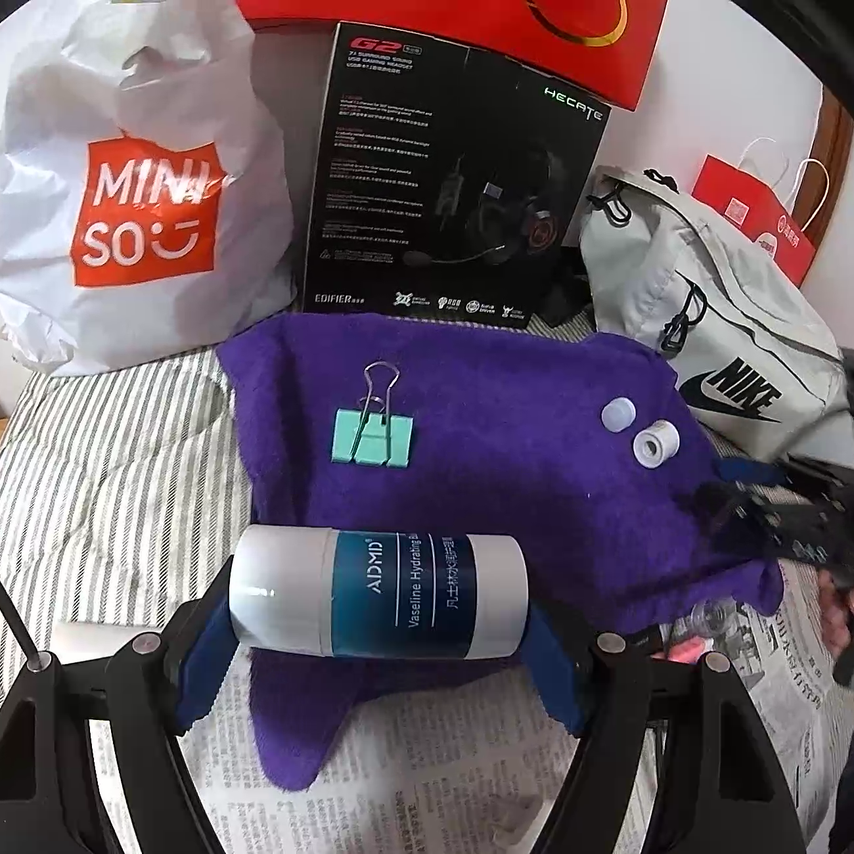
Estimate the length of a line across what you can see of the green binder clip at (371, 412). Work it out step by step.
Actual size ≈ 3.7 cm
Opposite edges: (338, 410), (407, 416)
Apparent size = √((407 − 338)² + (416 − 410)²) = 69 px
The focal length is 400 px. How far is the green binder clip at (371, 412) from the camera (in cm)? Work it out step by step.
Distance from the camera = focal length × actual size / apparent size = 400 × 3.7 / 69 = 21.4 cm
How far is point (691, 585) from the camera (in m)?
0.188
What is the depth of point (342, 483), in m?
0.210
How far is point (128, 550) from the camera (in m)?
0.170
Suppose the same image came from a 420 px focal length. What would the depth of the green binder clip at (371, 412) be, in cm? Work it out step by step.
Distance from the camera = focal length × actual size / apparent size = 420 × 3.7 / 69 = 22.5 cm
